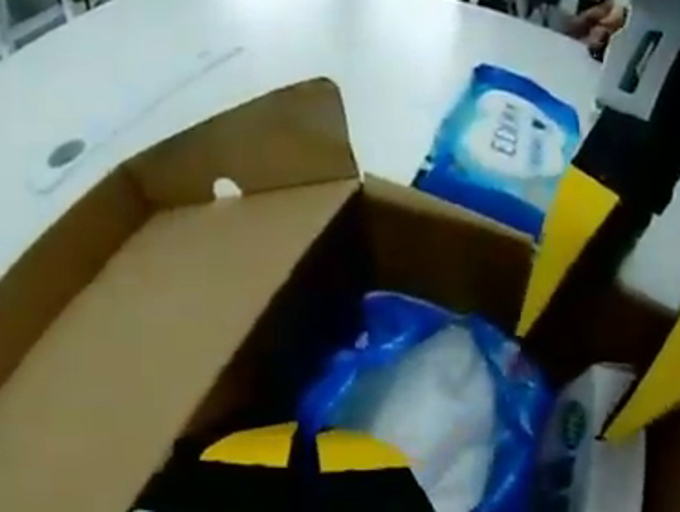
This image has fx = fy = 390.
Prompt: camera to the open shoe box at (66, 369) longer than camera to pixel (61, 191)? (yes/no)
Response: no

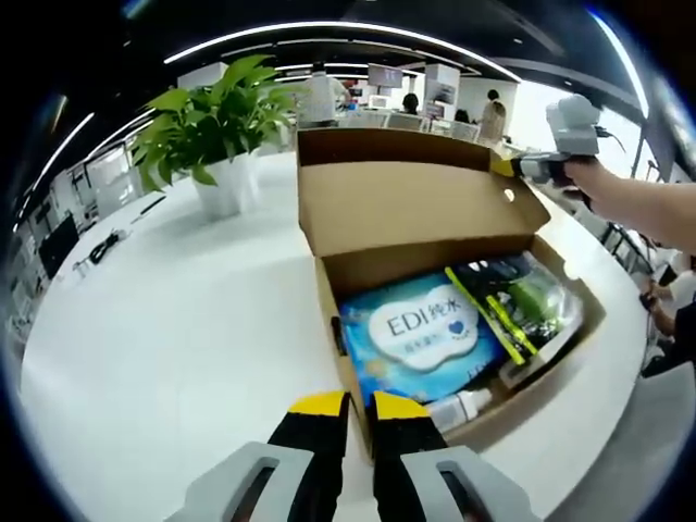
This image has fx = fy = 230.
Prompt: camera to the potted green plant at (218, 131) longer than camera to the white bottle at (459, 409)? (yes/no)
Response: yes

